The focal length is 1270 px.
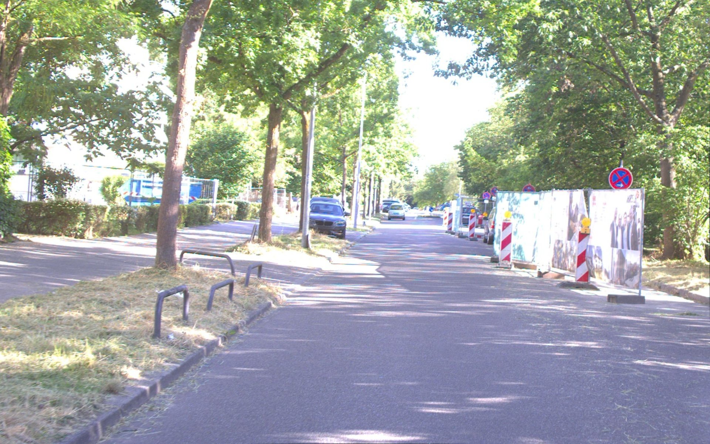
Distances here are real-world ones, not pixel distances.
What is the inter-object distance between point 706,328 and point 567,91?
29392 millimetres

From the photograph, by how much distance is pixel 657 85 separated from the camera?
42.2 m

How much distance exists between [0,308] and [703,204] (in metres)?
24.9

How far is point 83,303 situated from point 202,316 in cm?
148

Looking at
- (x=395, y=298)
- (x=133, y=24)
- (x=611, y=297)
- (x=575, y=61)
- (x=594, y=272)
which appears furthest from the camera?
(x=575, y=61)

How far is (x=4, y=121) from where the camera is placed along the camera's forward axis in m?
26.0

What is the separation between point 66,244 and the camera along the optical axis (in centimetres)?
2721

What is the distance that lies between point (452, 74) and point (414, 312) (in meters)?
19.7

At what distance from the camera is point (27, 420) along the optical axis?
7.41 metres

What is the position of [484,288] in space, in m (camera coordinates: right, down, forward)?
(2.45, 1.30, 23.55)

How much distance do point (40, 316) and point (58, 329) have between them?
125 centimetres

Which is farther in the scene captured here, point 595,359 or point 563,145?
point 563,145

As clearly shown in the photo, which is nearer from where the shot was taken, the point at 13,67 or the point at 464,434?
the point at 464,434

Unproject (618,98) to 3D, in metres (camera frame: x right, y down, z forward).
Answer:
(9.27, -4.11, 44.18)

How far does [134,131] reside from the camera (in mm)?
36662

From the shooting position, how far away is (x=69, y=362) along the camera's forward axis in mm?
10096

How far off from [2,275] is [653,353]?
32.2 ft

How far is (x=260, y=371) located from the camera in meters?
11.4

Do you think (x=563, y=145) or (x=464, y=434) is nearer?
(x=464, y=434)

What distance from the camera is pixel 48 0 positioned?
26.9 metres

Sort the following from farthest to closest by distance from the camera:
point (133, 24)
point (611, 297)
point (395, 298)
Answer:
point (133, 24) > point (611, 297) > point (395, 298)

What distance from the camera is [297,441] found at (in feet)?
27.0

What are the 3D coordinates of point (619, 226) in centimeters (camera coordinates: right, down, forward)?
(500, 17, 2367)
